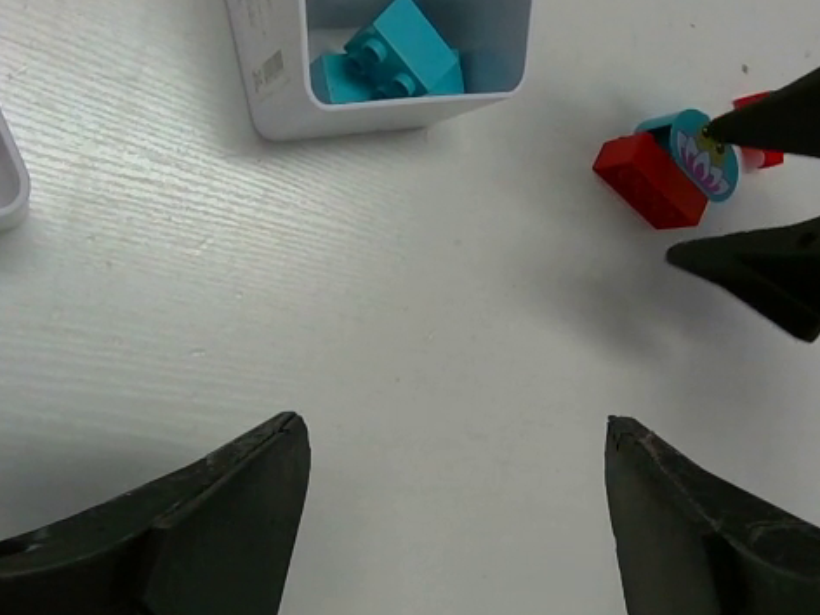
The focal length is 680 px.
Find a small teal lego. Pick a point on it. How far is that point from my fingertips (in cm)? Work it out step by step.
Where the fingertips would meet: at (454, 430), depth ≈ 14.9 cm
Small teal lego: at (400, 52), depth ≈ 25.1 cm
Forward = object depth − fingertip depth = 25.1 − 14.9 = 10.2 cm
Right of the fingertips ≈ -2.4 cm
Down from the fingertips ≈ -12.8 cm
Straight-line distance = √(forward² + right² + down²) = √(10.2² + (-2.4)² + (-12.8)²) = 16.5 cm
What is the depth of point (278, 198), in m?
0.298
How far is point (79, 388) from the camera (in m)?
0.263
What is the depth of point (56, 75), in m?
0.250
